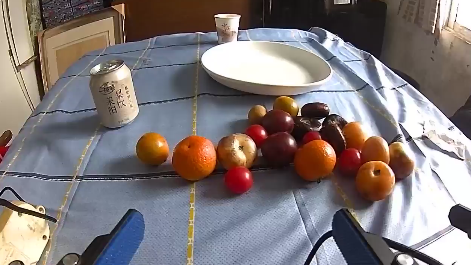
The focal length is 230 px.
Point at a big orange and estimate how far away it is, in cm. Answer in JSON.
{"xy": [194, 156], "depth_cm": 22.1}
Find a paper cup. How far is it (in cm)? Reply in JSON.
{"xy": [227, 22], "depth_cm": 55.6}
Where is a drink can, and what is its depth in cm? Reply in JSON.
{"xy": [112, 90], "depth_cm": 27.1}
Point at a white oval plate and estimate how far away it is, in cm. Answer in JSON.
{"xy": [252, 66], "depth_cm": 46.7}
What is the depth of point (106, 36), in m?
1.115
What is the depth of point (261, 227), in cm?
19.6
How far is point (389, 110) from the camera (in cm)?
34.0
